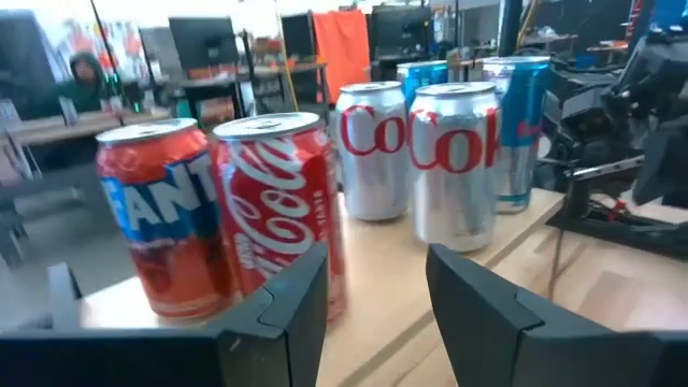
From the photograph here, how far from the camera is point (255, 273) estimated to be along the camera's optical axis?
0.602 feet

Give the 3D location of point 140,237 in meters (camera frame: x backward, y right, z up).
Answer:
(-0.199, -0.119, -0.023)

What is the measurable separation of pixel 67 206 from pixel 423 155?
12.014 ft

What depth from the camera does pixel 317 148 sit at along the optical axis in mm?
173

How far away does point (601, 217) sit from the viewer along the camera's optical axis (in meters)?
0.547

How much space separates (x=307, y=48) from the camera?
5335 millimetres

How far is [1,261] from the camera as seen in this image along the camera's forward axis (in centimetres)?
257.5

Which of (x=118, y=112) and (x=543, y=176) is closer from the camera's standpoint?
(x=543, y=176)

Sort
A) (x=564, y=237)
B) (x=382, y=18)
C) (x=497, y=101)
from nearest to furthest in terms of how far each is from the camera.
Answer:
(x=497, y=101)
(x=564, y=237)
(x=382, y=18)

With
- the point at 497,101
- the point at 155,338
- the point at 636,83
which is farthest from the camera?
the point at 636,83

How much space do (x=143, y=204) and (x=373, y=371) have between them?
6.24 inches

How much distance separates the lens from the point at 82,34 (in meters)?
3.422

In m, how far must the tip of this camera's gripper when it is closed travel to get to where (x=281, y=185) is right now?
0.072

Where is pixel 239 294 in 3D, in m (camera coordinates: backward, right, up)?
(-0.242, -0.075, -0.068)

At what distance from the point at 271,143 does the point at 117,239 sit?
3.131 metres

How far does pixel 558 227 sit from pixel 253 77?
11.542 feet

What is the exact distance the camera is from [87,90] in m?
2.754

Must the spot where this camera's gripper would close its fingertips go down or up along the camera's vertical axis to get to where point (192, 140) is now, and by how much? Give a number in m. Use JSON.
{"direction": "up", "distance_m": 0.052}

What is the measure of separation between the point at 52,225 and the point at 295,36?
385.5 centimetres

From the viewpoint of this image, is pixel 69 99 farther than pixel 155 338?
Yes

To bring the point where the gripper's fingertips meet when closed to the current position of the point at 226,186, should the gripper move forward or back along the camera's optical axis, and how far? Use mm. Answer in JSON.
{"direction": "forward", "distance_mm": 58}

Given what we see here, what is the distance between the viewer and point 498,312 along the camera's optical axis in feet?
0.214

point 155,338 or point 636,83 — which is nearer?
point 155,338

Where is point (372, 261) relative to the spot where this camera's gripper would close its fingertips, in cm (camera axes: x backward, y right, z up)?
(-16.3, 1.0, -3.2)

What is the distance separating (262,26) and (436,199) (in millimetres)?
5477

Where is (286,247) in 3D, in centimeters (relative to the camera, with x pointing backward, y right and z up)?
(-17.5, -3.0, -2.6)

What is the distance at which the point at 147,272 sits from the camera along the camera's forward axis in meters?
0.210
